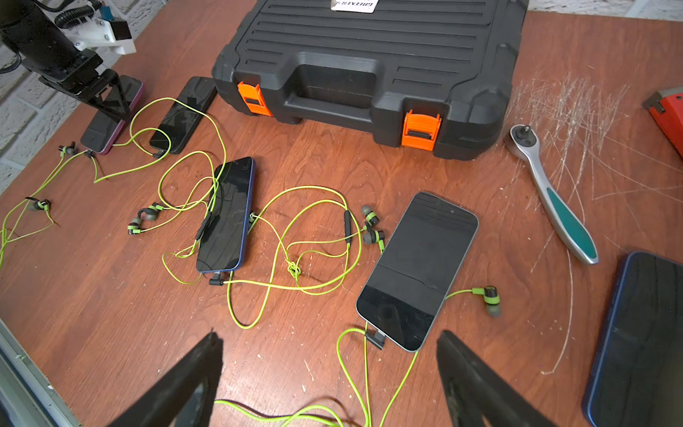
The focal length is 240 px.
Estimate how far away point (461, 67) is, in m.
0.23
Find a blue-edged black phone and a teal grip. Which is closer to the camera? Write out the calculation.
Blue-edged black phone: at (224, 236), depth ≈ 29.7 cm
Teal grip: at (577, 232), depth ≈ 22.5 cm
Compare the depths: 22.5 < 29.7
Closer: teal grip
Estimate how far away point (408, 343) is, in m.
0.22
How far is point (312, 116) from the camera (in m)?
0.31
